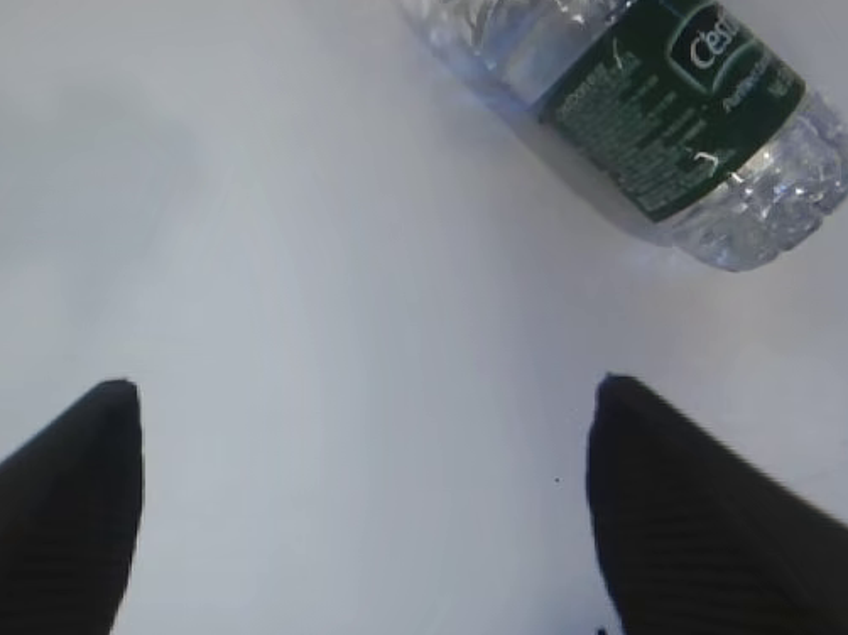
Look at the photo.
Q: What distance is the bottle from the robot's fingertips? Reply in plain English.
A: The gap between the jaw tips and the bottle is about 15.6 centimeters.
